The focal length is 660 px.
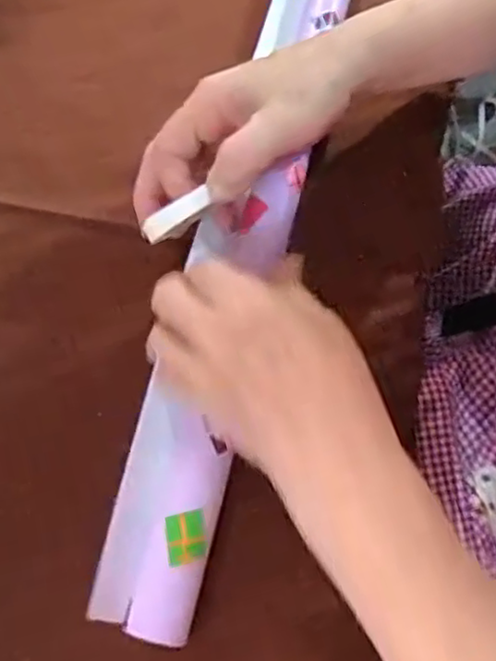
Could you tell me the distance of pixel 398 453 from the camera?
0.981ft

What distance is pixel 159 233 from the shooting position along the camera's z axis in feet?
1.126

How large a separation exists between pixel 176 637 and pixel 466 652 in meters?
0.130

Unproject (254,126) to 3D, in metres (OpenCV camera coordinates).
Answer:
(0.003, -0.104, 0.326)

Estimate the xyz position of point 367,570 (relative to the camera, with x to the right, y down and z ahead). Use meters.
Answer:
(0.049, 0.095, 0.286)

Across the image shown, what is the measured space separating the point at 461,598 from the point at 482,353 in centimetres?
20.2

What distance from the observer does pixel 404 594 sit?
0.283 m

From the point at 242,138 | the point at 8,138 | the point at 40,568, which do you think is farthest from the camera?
the point at 8,138

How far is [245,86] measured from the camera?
32.8cm

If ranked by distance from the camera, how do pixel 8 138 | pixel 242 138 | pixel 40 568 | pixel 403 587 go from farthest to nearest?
pixel 8 138
pixel 40 568
pixel 242 138
pixel 403 587

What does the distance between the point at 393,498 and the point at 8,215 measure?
0.298m

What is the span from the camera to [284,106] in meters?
0.327

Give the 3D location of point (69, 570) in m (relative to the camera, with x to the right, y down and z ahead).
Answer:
(-0.089, 0.118, 0.368)

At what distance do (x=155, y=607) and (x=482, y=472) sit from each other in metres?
0.225

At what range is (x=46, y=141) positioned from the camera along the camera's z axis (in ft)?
1.486

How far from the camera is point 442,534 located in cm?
29.2

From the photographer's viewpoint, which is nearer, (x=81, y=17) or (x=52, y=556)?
(x=52, y=556)

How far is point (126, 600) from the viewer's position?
0.336 meters

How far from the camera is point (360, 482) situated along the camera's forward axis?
0.962ft

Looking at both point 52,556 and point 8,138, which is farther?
point 8,138

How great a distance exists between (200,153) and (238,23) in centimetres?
21.7

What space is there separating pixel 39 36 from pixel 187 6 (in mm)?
115
